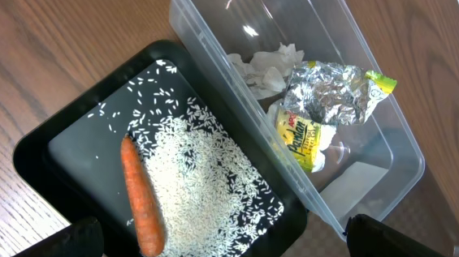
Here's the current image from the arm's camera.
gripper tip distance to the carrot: 198 millimetres
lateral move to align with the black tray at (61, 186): 165 millimetres left
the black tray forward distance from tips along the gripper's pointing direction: 147 millimetres
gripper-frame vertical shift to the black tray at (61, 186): 91 millimetres down
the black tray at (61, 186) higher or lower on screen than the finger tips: higher
